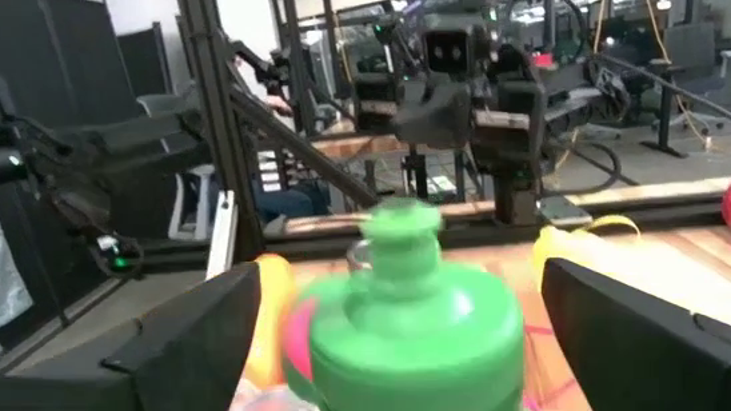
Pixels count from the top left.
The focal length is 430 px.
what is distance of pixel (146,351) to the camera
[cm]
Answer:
Approx. 6.3 cm
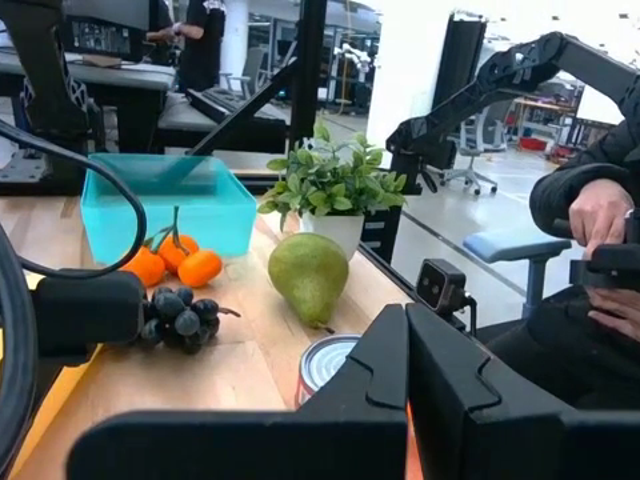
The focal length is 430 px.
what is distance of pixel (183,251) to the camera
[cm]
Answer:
Approx. 46.4 cm
